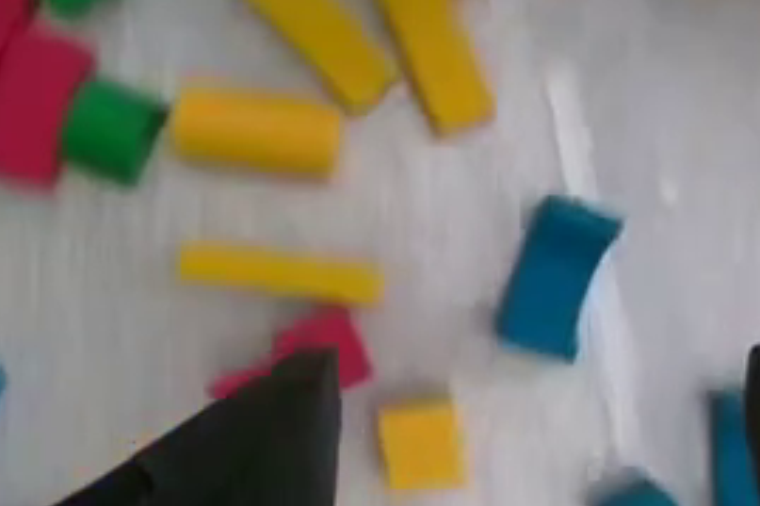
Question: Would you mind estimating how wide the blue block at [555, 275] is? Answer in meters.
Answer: around 0.032 m

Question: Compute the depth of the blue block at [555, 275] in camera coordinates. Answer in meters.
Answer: around 0.366 m

